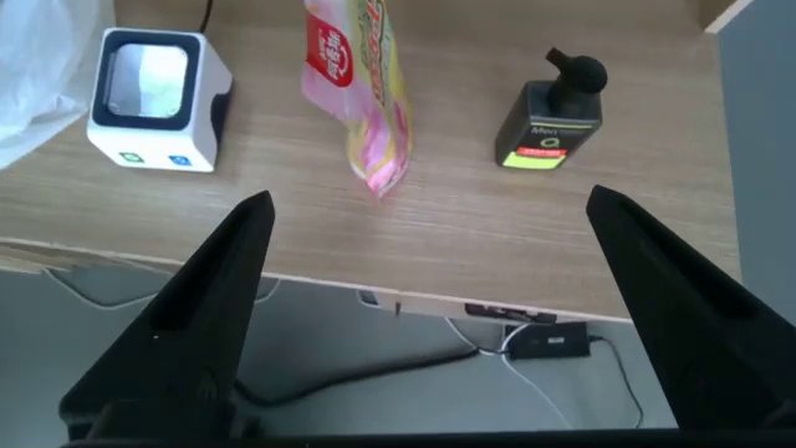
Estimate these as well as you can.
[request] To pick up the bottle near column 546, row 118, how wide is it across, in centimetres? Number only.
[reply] 6.7
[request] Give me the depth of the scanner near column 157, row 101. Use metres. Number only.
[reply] 0.350
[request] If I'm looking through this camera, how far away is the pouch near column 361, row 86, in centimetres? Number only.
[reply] 23.7
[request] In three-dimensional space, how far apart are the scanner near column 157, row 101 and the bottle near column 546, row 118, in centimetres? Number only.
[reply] 32.5
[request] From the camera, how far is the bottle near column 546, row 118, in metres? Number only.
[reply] 0.309
